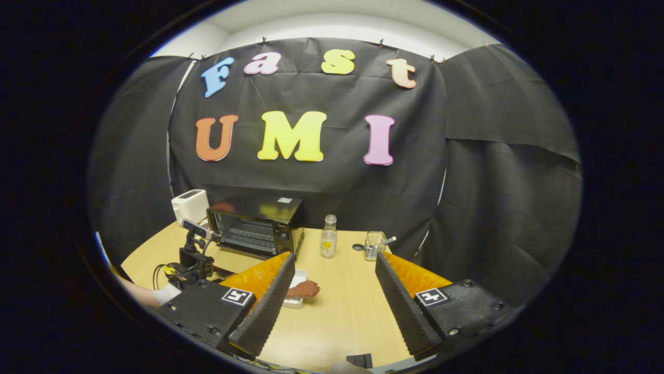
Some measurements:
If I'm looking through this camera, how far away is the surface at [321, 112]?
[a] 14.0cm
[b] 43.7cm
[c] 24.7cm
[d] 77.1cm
d

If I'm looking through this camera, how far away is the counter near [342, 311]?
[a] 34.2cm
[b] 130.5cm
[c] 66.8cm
a

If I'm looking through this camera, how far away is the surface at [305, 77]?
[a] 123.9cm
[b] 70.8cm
b

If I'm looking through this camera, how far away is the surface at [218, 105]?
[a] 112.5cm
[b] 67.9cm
b

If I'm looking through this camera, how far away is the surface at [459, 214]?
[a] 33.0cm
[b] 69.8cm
b

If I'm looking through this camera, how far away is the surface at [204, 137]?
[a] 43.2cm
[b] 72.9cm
b

